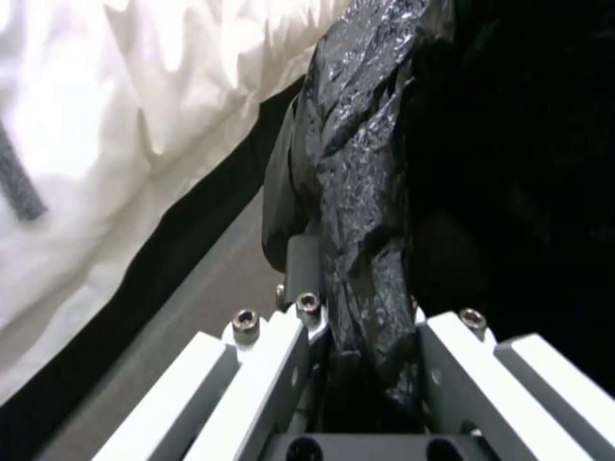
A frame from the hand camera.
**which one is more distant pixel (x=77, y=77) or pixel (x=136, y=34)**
pixel (x=136, y=34)

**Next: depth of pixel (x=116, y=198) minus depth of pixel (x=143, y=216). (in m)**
-0.046

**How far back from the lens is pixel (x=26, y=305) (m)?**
0.210

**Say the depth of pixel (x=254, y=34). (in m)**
0.419

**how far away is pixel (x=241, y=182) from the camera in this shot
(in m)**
0.527

